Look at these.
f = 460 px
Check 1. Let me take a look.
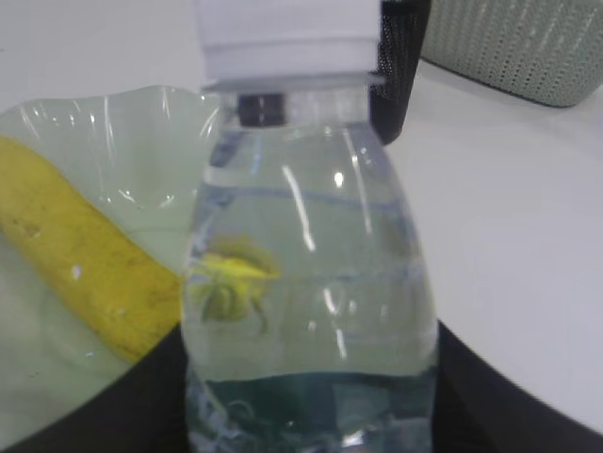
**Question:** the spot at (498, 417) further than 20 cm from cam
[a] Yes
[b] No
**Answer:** [b] No

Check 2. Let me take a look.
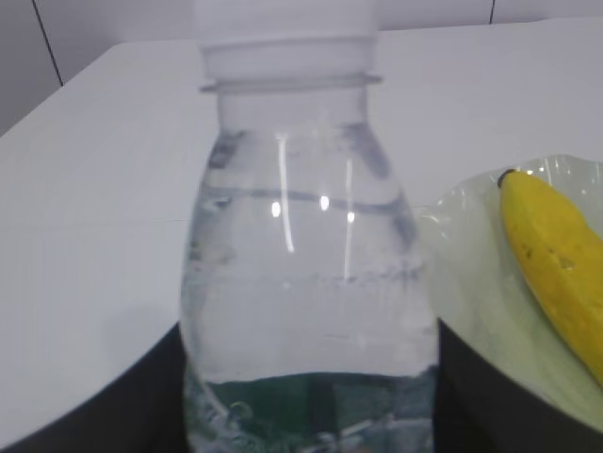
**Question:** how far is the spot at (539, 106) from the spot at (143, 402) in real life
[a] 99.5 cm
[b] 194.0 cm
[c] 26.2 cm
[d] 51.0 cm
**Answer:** [d] 51.0 cm

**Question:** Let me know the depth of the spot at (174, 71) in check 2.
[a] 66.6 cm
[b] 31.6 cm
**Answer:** [a] 66.6 cm

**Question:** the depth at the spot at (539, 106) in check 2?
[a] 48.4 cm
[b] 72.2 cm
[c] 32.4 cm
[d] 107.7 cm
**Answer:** [a] 48.4 cm

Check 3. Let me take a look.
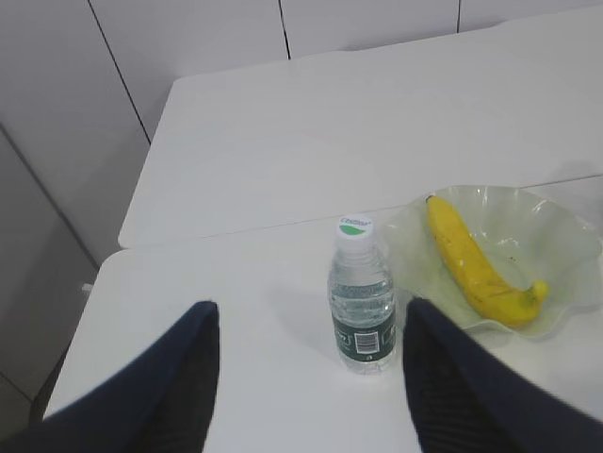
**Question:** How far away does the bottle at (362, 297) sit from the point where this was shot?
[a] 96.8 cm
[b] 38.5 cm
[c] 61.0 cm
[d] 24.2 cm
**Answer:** [b] 38.5 cm

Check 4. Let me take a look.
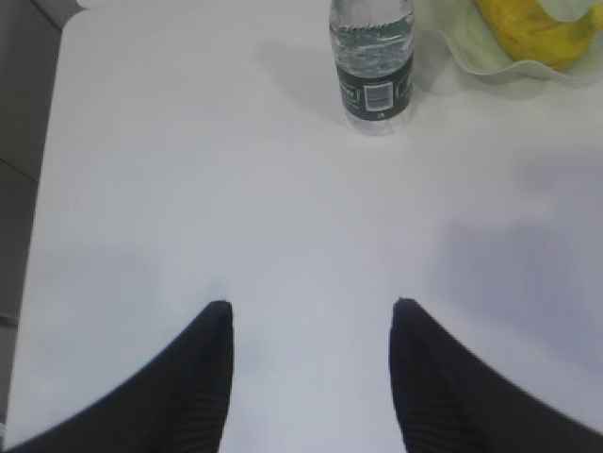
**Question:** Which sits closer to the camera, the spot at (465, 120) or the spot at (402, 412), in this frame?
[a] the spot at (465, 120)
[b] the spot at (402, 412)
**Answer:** [b] the spot at (402, 412)

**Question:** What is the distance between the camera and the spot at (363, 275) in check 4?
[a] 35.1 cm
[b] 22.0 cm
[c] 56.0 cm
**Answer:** [a] 35.1 cm

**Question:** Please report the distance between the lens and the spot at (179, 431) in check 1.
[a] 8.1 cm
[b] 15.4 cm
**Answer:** [a] 8.1 cm

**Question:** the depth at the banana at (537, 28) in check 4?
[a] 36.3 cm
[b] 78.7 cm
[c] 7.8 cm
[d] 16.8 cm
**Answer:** [a] 36.3 cm

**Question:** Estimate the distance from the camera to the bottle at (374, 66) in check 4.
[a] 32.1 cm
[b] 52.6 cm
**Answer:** [a] 32.1 cm

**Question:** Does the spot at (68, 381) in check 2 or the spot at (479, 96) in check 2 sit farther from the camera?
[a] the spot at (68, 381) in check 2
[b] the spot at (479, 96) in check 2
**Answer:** [b] the spot at (479, 96) in check 2

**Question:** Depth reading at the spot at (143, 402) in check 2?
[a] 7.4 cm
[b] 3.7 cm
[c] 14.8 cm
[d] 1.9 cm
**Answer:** [a] 7.4 cm

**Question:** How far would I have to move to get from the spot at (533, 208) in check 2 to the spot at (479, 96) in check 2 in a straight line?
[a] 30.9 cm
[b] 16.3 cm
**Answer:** [a] 30.9 cm

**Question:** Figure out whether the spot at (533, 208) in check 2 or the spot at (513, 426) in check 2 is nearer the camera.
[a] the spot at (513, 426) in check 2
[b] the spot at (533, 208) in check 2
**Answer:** [a] the spot at (513, 426) in check 2

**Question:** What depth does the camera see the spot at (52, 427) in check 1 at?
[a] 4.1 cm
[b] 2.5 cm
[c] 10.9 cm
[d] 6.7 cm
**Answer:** [d] 6.7 cm

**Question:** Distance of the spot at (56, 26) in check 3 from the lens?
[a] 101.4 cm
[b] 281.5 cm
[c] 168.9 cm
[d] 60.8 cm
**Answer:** [a] 101.4 cm

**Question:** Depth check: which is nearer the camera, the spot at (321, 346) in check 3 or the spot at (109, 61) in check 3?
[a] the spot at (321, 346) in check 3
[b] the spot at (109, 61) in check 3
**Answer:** [a] the spot at (321, 346) in check 3

